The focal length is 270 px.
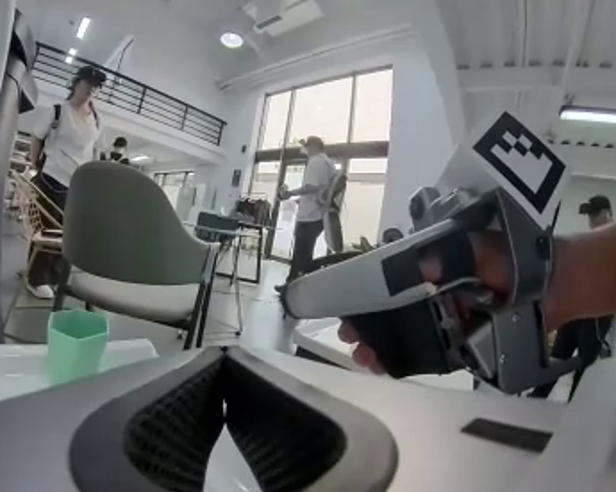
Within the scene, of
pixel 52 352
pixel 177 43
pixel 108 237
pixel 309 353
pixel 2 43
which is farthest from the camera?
pixel 177 43

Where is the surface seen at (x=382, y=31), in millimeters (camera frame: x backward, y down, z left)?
(-4021, -3621, -1546)

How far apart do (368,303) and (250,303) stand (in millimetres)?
2444

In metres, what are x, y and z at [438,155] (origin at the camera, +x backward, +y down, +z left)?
(-4.149, -1.335, -2.084)

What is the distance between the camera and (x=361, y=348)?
0.185 meters

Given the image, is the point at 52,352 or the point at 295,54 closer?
the point at 52,352

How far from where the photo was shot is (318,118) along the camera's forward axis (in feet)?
17.696

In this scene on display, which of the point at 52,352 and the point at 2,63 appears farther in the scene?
the point at 52,352

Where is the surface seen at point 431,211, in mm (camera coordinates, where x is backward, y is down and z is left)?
(-188, -22, -85)

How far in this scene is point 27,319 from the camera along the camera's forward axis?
85.0cm

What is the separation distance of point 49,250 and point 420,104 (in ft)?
16.736

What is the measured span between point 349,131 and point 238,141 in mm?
2665

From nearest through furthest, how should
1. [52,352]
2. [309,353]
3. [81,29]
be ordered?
[52,352]
[309,353]
[81,29]

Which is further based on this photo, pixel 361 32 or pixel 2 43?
pixel 361 32

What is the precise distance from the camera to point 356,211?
5.105 m

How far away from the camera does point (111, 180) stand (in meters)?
0.449

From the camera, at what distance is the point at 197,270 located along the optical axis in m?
0.657

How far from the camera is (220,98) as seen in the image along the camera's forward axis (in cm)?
584.6

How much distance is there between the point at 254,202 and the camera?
18.350 feet

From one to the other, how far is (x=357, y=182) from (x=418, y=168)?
1155 mm

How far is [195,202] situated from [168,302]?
6.134 meters

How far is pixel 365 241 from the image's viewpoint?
255.1 centimetres

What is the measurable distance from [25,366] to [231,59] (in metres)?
7.206
